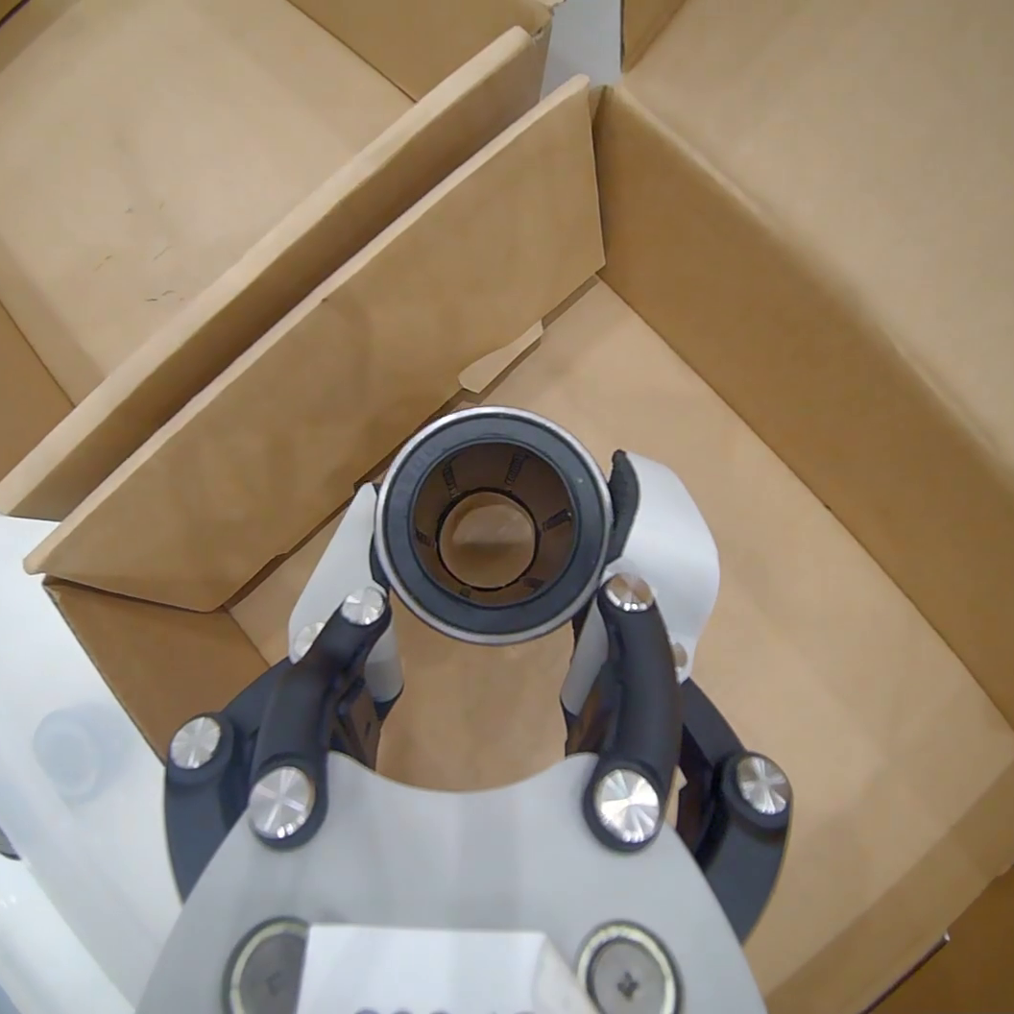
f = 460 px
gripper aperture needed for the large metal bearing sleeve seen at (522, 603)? Width-wise, the large metal bearing sleeve seen at (522, 603) comes in at 52 mm.
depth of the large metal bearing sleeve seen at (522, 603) Measured from the camera, the large metal bearing sleeve seen at (522, 603) is 101 mm away.
